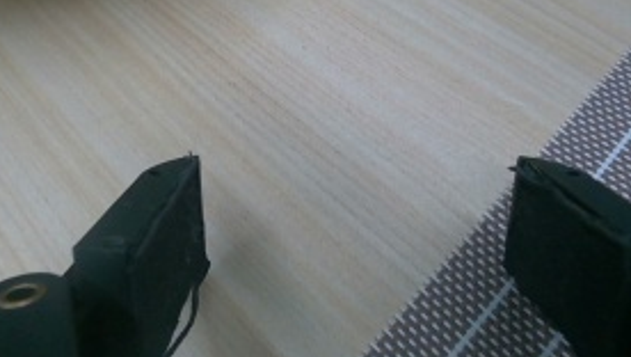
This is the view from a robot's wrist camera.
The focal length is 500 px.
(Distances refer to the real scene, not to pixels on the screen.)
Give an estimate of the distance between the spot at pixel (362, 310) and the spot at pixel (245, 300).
2.5 centimeters
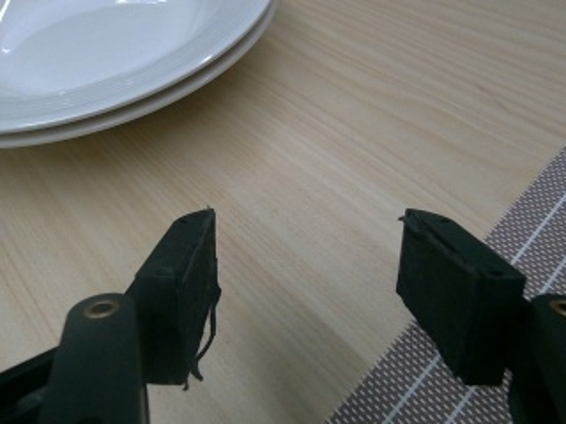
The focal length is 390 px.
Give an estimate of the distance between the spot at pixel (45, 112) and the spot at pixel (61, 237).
5.0 centimeters
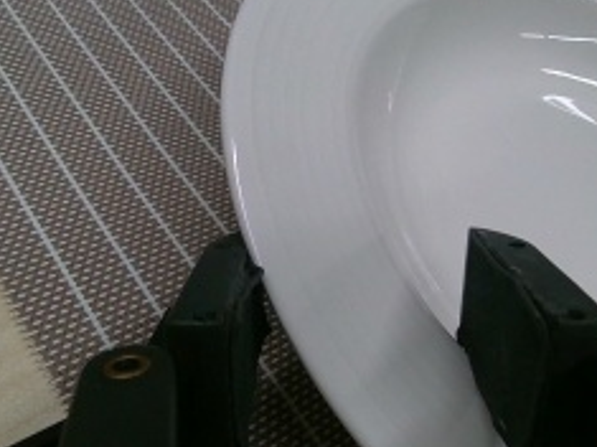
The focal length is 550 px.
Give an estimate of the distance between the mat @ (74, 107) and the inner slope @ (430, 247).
10.7 centimeters
